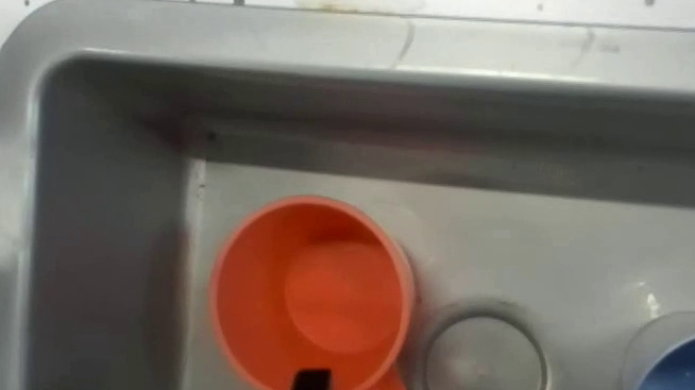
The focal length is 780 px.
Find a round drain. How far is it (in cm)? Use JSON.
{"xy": [485, 360], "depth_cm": 25.3}
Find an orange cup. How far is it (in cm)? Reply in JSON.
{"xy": [310, 283], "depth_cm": 25.8}
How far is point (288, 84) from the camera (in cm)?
19.6
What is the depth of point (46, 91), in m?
0.20
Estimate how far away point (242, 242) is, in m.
0.23
